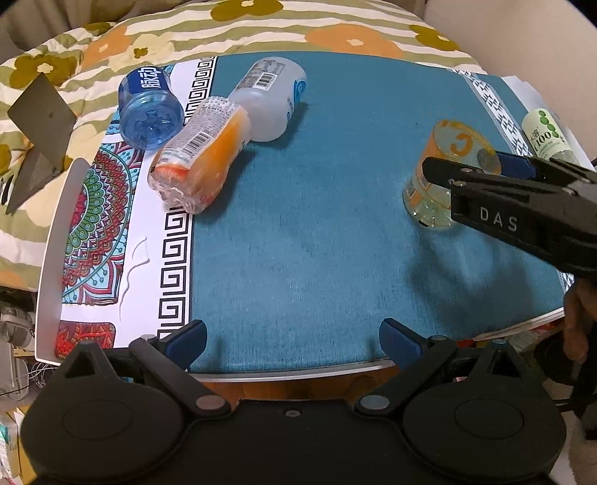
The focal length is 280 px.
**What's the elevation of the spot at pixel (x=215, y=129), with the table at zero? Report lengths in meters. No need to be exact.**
0.05

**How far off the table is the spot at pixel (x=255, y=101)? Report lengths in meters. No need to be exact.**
0.05

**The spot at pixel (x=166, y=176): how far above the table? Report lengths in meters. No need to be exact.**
0.05

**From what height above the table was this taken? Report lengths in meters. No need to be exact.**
0.20

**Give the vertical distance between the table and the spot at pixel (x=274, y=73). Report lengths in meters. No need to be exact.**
0.06

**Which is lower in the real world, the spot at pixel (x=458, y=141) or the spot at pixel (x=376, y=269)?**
spot at pixel (x=376, y=269)

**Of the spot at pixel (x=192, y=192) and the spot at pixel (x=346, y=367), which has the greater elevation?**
spot at pixel (x=192, y=192)

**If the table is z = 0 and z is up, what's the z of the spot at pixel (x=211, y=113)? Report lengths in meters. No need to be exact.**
0.06

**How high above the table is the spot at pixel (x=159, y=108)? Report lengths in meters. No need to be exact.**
0.05

